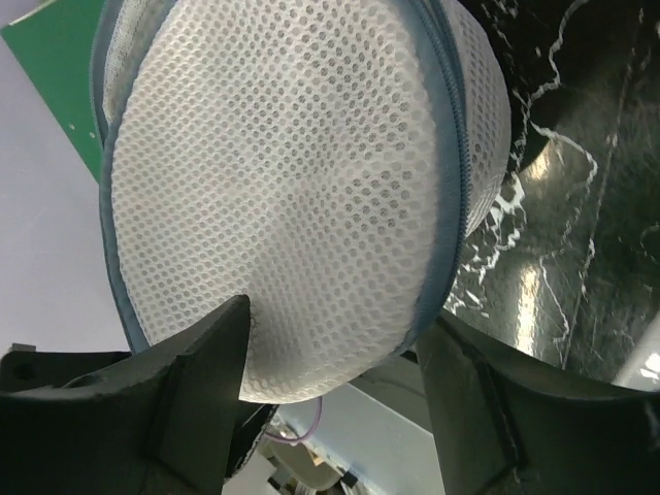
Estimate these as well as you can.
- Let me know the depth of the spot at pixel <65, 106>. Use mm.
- Roughly 482 millimeters from the viewpoint.
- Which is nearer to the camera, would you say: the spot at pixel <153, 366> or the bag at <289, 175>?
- The spot at pixel <153, 366> is closer to the camera.
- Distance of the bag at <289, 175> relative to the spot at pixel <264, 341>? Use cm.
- approx 6.0 centimeters
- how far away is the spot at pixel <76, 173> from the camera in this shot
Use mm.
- I'd say 579 millimeters.
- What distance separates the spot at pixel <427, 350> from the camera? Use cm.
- 12.7 centimeters.
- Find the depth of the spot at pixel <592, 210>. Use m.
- Roughly 0.210 meters from the viewpoint.
